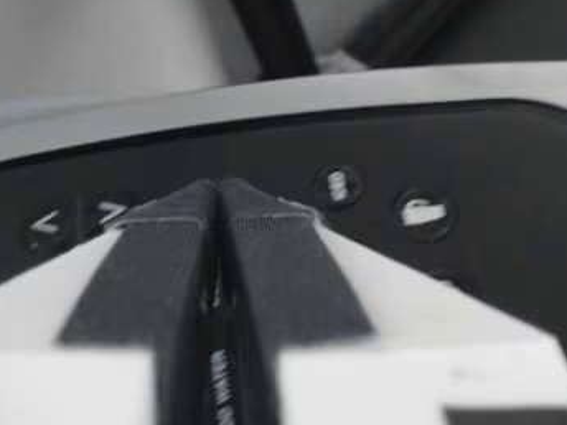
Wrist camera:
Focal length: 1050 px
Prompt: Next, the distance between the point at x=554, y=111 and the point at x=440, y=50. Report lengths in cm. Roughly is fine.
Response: 35

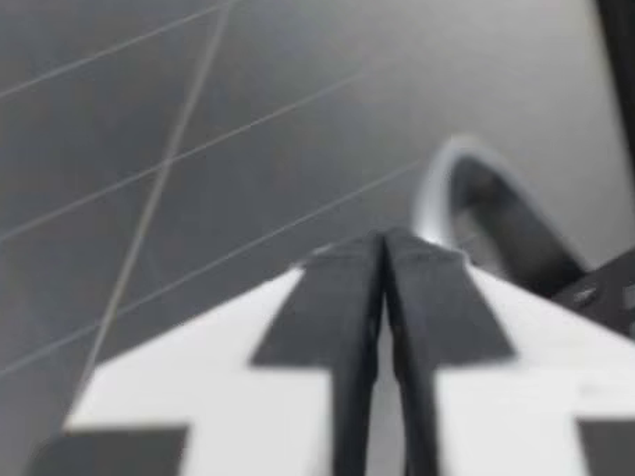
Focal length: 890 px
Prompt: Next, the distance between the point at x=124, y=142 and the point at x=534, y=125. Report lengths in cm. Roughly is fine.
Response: 19

